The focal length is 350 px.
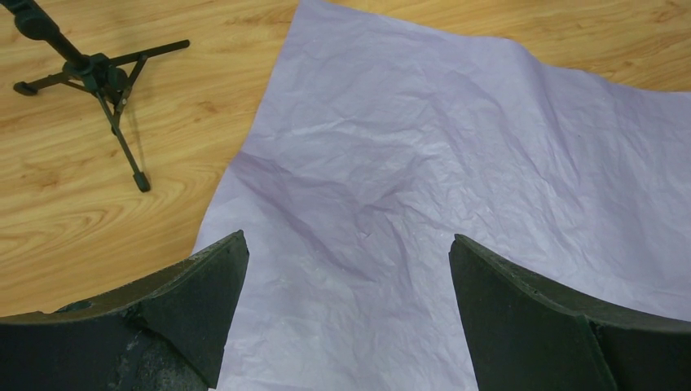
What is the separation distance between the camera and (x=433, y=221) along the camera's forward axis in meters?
0.39

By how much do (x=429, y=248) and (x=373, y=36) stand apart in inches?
11.00

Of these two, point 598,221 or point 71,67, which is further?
point 598,221

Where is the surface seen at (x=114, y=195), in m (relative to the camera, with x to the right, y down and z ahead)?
(-0.254, -0.004, 0.373)

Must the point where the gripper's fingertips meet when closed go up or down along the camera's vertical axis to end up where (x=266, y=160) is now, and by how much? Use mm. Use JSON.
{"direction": "up", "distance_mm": 59}

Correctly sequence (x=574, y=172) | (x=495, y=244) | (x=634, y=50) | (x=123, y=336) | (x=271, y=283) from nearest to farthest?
(x=123, y=336), (x=271, y=283), (x=495, y=244), (x=574, y=172), (x=634, y=50)

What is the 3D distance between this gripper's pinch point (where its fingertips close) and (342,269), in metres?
0.19

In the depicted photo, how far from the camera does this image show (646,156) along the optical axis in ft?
1.42

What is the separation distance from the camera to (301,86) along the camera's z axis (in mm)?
425

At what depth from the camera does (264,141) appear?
0.40 metres

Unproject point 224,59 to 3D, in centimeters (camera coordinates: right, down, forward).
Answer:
(-15.6, -17.1, 42.8)

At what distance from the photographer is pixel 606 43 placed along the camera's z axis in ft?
1.58

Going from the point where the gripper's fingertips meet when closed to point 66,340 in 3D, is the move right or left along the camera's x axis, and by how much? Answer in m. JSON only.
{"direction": "left", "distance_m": 0.042}

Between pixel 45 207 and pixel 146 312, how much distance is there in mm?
402

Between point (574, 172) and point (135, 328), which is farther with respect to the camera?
point (574, 172)

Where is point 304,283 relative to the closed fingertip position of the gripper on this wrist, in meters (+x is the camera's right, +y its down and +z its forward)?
(-0.041, 0.060, 0.169)

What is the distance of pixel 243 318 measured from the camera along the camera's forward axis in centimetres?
29.9

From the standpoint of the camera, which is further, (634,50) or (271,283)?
(634,50)

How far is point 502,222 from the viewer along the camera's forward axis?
39.4 centimetres

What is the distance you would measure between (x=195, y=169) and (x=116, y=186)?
0.08m

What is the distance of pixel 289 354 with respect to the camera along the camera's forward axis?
0.978ft

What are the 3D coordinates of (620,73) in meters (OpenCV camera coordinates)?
(0.365, -0.170, 0.471)

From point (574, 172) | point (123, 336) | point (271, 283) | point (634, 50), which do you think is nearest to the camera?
point (123, 336)

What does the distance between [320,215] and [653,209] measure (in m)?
0.40

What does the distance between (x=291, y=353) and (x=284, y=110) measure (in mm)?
264

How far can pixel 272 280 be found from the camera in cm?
31.3

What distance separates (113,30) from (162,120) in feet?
0.46
